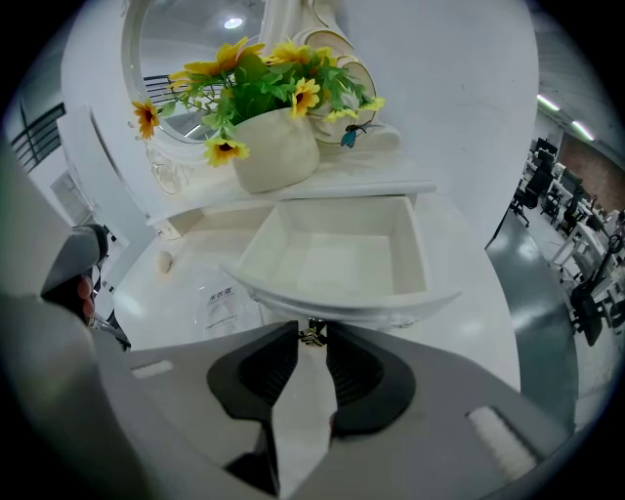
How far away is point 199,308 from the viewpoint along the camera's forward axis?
0.588 feet

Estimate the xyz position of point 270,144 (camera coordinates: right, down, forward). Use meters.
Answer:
(-0.040, -0.101, 0.121)

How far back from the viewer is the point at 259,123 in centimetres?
10.9

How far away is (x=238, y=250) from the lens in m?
0.244

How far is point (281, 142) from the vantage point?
4.84 inches

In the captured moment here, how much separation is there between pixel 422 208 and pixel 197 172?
0.517 meters

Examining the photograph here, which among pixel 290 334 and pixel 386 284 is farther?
pixel 386 284

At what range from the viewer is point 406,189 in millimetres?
119

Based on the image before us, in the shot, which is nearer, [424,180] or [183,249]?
[424,180]

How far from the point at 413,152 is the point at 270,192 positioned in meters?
0.253

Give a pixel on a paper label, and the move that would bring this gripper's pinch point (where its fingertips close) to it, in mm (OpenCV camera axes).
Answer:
(220, 303), offset (-123, 22, 72)

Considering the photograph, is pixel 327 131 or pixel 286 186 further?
pixel 327 131

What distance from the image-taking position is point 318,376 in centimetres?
10.8

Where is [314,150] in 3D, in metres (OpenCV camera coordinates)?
(0.002, -0.119, 0.159)

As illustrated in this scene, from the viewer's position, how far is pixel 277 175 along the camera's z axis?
5.59 inches

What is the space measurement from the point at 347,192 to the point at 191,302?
0.891 feet

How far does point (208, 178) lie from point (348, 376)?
0.456 m

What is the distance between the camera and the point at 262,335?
79 millimetres
